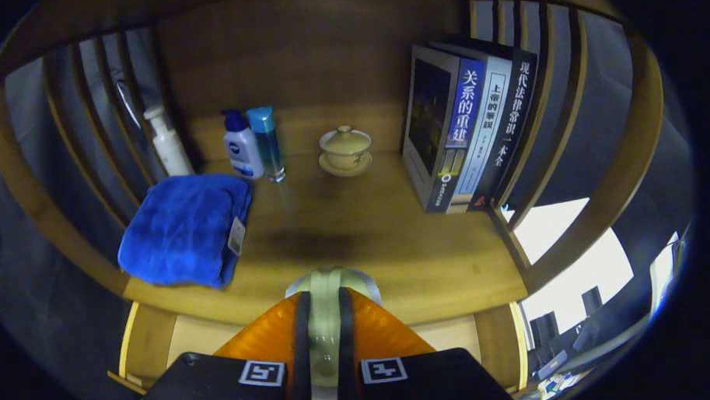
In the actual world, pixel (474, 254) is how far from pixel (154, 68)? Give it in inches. approximately 24.2 in
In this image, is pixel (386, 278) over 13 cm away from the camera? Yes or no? yes
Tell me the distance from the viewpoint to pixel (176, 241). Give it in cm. approximately 24.7 cm
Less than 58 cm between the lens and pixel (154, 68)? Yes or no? yes
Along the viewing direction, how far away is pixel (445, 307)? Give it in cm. approximately 25.8 cm
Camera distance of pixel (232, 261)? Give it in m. approximately 0.284 m
